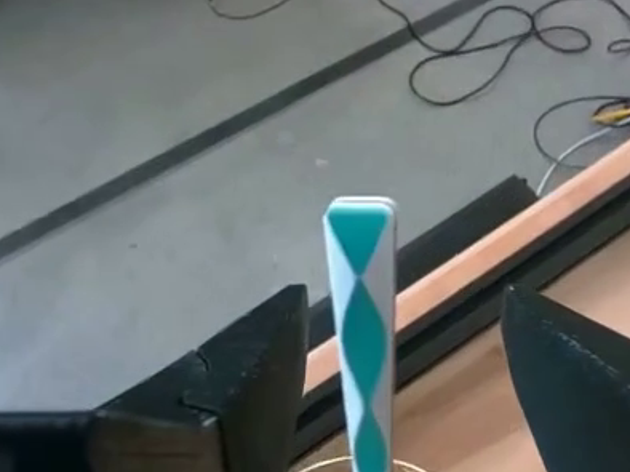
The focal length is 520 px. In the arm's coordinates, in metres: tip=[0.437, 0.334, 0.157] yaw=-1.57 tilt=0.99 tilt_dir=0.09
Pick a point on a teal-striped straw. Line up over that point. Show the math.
Teal-striped straw: pixel (358, 325)
Where the gripper would land: (409, 317)
Offset right in the image ≈ -0.011 m
Offset up in the image ≈ -0.001 m
Image right, in the arm's axes = (cos(yaw), sin(yaw)) = (cos(-1.57), sin(-1.57)) = (0.001, -1.000)
Image up, in the arm's axes = (-sin(yaw), cos(yaw)) = (1.000, 0.001)
Move = offset right × image right + offset up × image up = -0.011 × (0.001, -1.000) + (-0.001) × (1.000, 0.001) = (-0.001, 0.011) m
Target = tip + move = (0.437, 0.334) + (-0.001, 0.011) = (0.436, 0.345) m
Length of the move = √((-0.001)² + 0.011²) = 0.011 m
Lined up already (within 0.02 m)? 0.011 < 0.02, so yes
